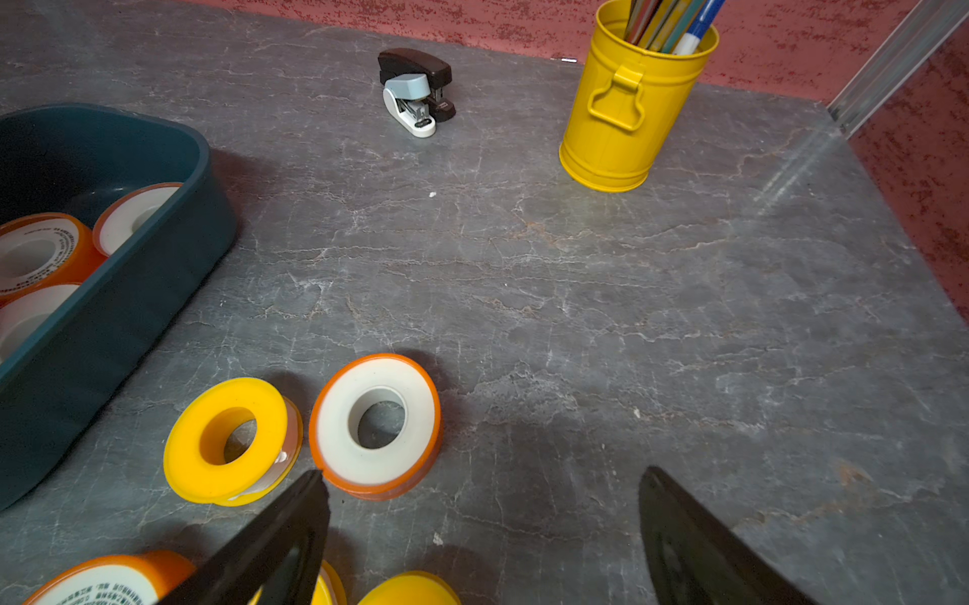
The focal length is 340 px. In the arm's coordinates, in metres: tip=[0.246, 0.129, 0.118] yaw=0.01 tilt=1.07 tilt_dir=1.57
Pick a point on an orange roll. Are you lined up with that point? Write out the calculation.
Orange roll: pixel (377, 418)
Going straight down, the gripper lands at: (474, 518)
Gap right in the picture ≈ -0.061 m
Gap up in the picture ≈ 0.050 m
Picture right, in the arm's axes = (cos(yaw), sin(yaw)) = (cos(0.01), sin(0.01)) = (1.000, 0.010)
Picture up, in the arm's axes = (-sin(yaw), cos(yaw)) = (-0.010, 1.000)
Move = gap right * picture right + gap up * picture up = -0.061 * (1.000, 0.010) + 0.050 * (-0.010, 1.000) = (-0.061, 0.049) m
Goal = tip + move = (0.246, 0.129) + (-0.061, 0.049) = (0.185, 0.178) m
Length of the move = sqrt((-0.061)^2 + 0.049^2) = 0.078 m
Lined up (within 0.02 m)? 0.078 >= 0.02, so no
